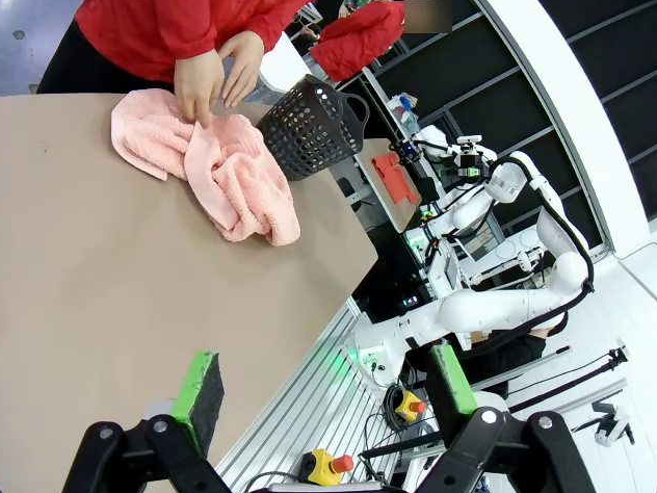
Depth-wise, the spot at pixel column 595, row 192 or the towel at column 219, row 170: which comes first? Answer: towel at column 219, row 170
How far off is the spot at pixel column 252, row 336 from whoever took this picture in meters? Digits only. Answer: 0.61
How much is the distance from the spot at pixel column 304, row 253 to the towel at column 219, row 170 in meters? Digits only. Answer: 0.30
